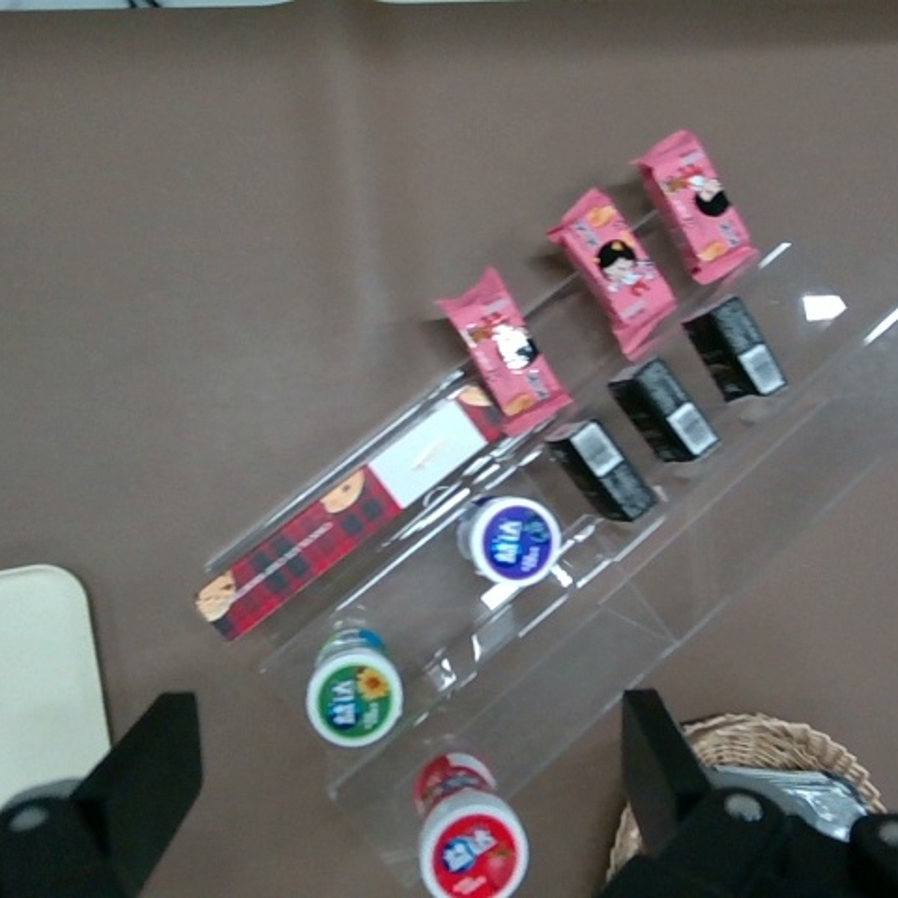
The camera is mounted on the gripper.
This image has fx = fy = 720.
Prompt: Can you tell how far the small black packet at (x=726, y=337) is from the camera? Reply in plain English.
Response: The small black packet at (x=726, y=337) appears at a camera distance of 49.7 cm.

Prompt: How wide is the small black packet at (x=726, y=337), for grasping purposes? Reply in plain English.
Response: From the image, the width of the small black packet at (x=726, y=337) is estimated at 4.4 cm.

